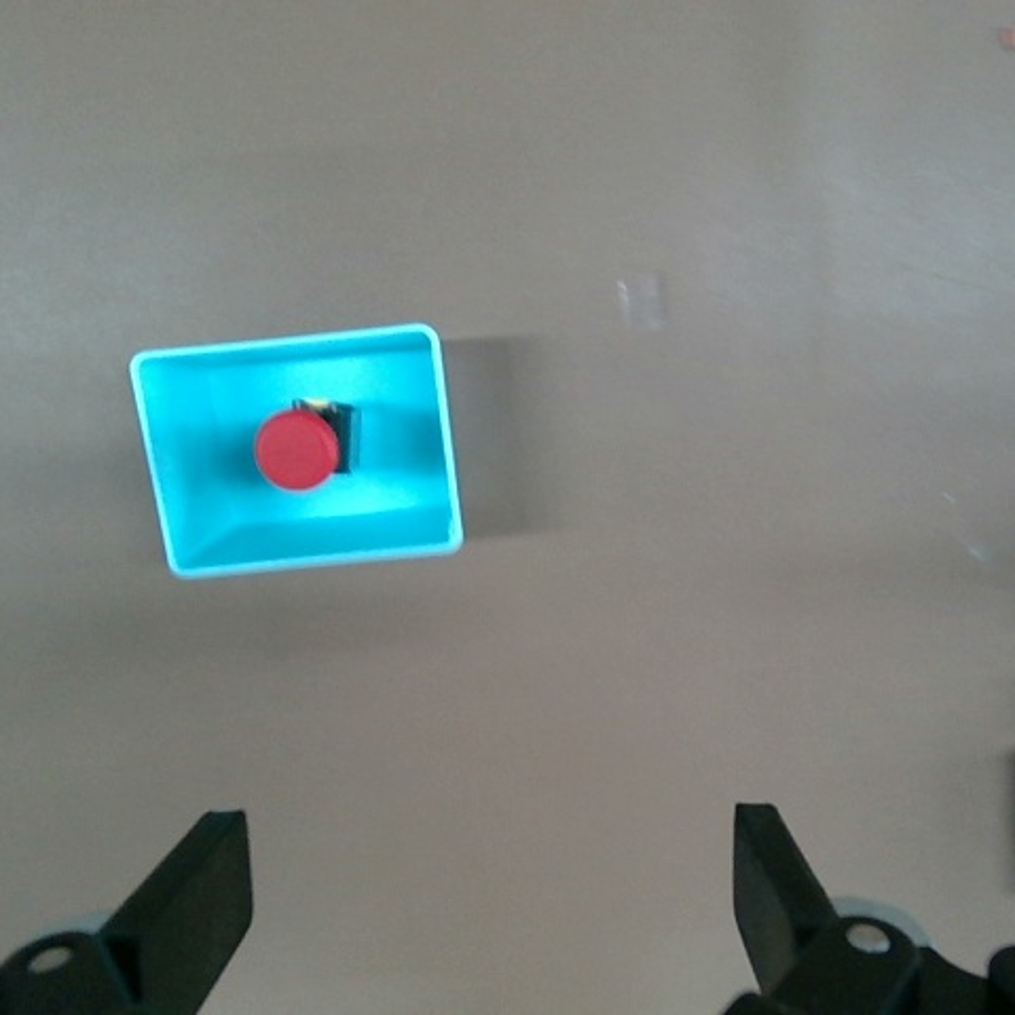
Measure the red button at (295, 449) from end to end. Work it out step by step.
Real size ≈ 3.8 cm
Edge pixels: (256, 449), (339, 449)
Size in the image = 339 - 256 = 83 px
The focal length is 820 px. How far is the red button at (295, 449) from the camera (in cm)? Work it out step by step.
Distance from the camera = focal length * real size / size in the image = 820 * 3.8 / 83 = 37.5 cm
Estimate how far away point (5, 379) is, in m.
0.441
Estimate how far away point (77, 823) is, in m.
0.495
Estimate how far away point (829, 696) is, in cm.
49.4
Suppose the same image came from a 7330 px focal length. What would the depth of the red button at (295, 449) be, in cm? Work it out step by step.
Distance from the camera = focal length * real size / size in the image = 7330 * 3.8 / 83 = 335.6 cm
